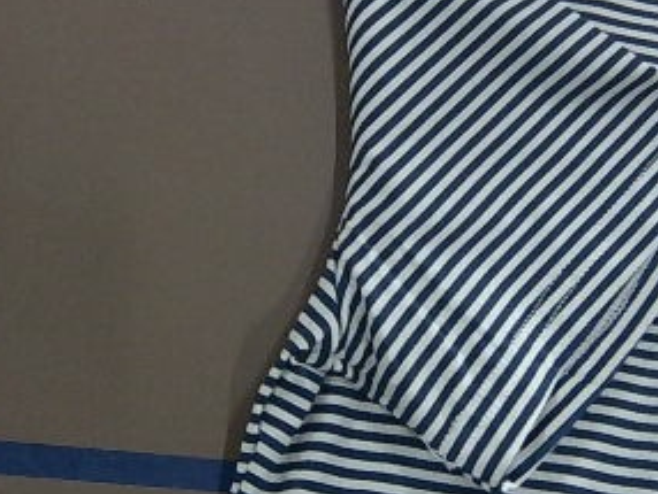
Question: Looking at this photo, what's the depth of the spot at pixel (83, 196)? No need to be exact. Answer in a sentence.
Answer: The depth of the spot at pixel (83, 196) is 35 centimetres.

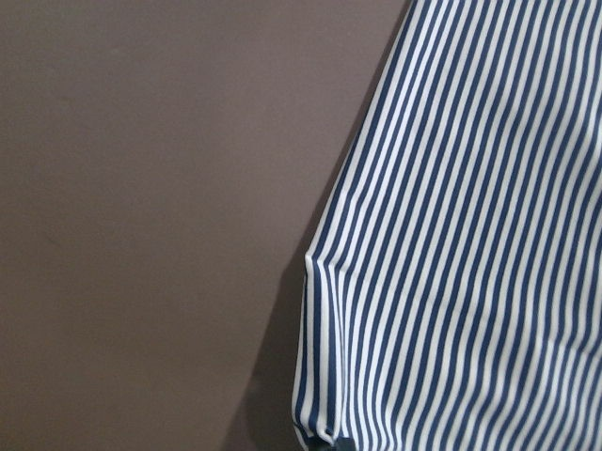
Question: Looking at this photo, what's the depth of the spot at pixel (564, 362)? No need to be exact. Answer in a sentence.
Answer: The depth of the spot at pixel (564, 362) is 21 centimetres.

